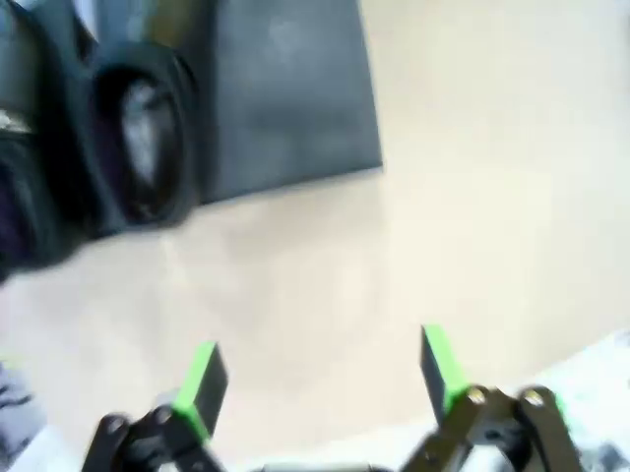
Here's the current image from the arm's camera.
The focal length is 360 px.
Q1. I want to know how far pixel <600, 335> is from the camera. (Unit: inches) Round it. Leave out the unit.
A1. 17

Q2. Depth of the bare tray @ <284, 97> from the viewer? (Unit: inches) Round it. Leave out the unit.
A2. 10

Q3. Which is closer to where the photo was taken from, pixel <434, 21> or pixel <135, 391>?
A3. pixel <434, 21>

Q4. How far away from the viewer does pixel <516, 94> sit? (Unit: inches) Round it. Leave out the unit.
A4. 14

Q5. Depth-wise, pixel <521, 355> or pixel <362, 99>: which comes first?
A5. pixel <362, 99>

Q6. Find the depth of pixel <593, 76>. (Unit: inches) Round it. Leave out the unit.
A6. 14

